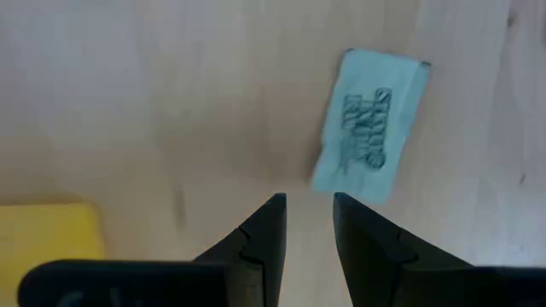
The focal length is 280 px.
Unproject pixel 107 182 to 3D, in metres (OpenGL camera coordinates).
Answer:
(-0.072, -0.011, -0.118)

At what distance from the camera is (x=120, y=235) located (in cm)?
12.7

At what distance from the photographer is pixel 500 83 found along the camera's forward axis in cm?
11.3

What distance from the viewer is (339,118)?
0.114m

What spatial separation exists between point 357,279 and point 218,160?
0.070 metres

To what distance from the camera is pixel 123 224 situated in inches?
4.92

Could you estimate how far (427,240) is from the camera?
0.441ft

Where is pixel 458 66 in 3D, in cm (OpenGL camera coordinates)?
(7.3, 3.6, -11.0)

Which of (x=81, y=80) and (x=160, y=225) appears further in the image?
(x=160, y=225)

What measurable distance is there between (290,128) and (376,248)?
0.062m

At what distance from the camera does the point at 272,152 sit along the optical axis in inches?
4.62

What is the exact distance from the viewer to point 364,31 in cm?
10.4

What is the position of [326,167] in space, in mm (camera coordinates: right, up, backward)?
(22, -5, -120)

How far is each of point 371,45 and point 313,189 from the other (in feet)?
0.208

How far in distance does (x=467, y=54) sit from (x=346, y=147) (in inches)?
2.34

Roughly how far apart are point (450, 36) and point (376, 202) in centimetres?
7.3

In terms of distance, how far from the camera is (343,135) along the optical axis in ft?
0.381

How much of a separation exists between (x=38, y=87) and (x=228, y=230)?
0.313 ft

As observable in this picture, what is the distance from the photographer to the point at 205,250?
5.14 inches
